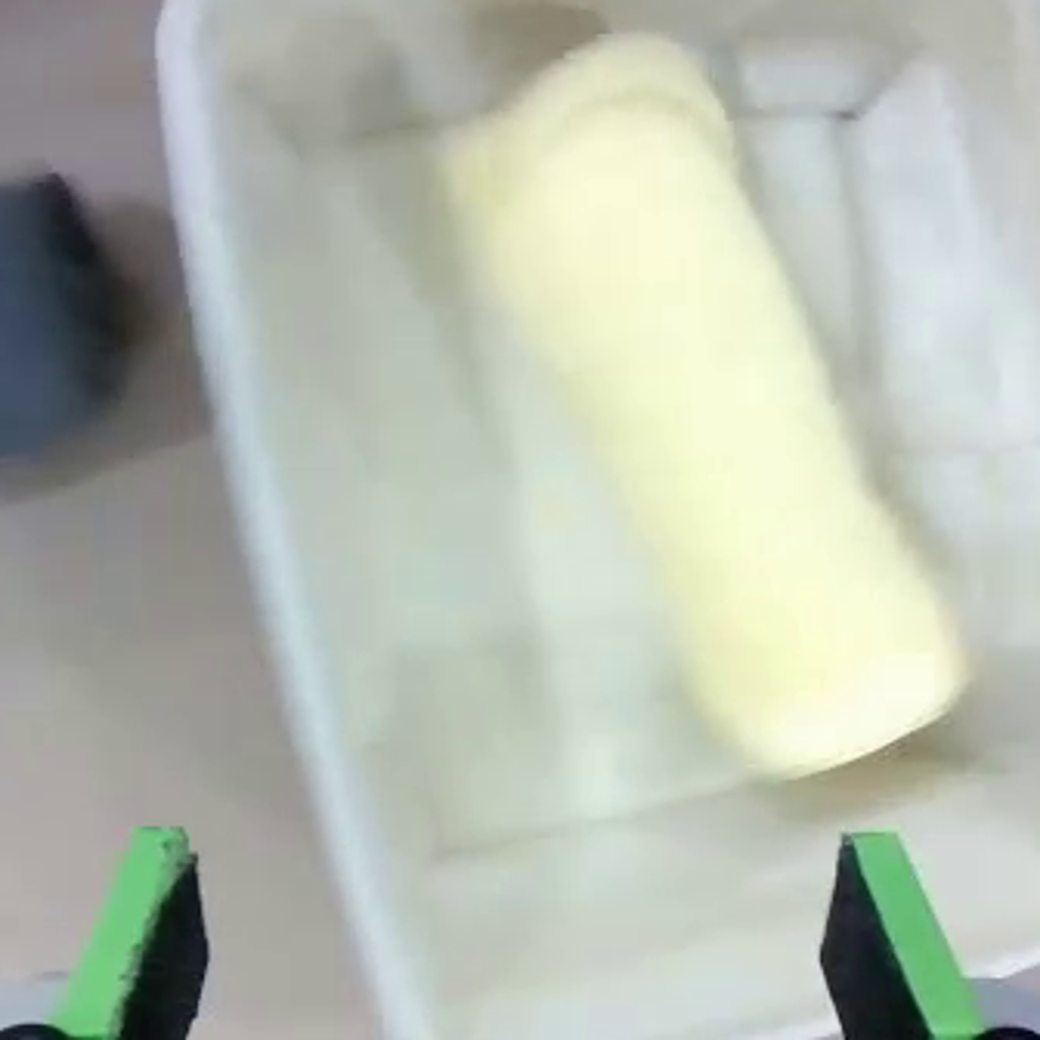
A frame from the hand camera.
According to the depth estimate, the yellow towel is 30.4 cm from the camera.
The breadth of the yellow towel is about 7.0 cm.
